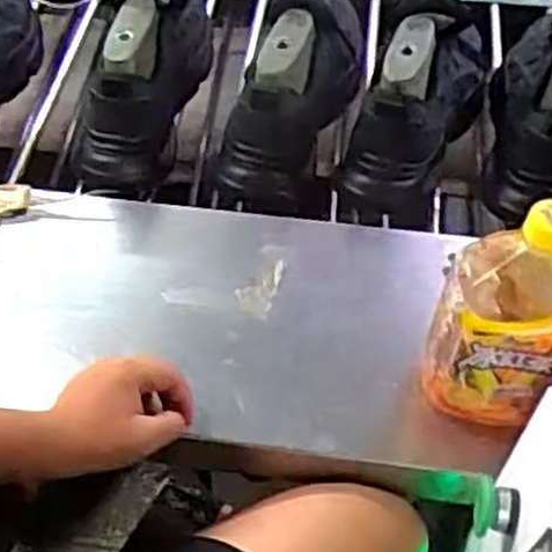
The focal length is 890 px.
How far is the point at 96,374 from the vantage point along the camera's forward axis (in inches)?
25.69

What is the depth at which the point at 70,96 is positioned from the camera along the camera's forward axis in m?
1.550

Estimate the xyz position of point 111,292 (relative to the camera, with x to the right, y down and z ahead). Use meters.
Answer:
(-0.145, 0.014, 0.777)

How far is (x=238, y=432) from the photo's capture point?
2.308 feet

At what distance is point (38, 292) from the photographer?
0.772m

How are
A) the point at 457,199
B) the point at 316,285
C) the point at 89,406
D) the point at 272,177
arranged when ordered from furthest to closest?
the point at 457,199 → the point at 272,177 → the point at 316,285 → the point at 89,406

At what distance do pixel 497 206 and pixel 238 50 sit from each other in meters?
0.869

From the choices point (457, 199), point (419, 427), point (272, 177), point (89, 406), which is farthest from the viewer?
point (457, 199)

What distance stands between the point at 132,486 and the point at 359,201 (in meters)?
0.786

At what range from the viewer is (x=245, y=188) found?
895 mm

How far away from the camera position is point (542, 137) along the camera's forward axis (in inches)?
34.00

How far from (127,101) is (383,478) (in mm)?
431

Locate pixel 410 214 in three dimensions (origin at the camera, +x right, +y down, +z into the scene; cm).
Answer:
(13.6, -6.3, 91.7)

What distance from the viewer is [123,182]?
0.902m

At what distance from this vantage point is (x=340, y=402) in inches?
28.77

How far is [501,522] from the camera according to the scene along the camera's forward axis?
590 mm

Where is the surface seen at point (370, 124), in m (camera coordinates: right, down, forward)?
(0.089, -0.143, 0.845)

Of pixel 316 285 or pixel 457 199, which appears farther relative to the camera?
pixel 457 199

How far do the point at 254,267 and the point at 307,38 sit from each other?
0.240 metres

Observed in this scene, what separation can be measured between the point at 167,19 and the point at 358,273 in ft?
1.135

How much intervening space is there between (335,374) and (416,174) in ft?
0.802

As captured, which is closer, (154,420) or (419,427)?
(154,420)

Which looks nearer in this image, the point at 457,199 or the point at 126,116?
the point at 126,116
